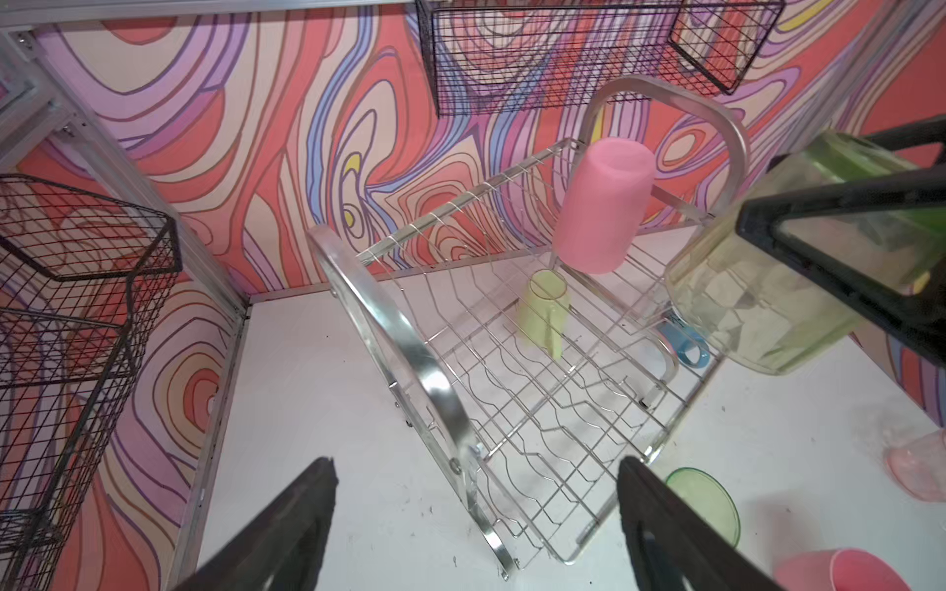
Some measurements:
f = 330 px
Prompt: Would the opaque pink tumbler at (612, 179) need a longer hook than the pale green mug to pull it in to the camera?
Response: No

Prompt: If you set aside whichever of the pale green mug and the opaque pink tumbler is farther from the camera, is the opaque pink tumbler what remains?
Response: Yes

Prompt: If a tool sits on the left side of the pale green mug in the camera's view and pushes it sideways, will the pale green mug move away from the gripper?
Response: Yes

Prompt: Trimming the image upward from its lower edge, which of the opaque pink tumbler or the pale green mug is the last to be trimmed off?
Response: The opaque pink tumbler

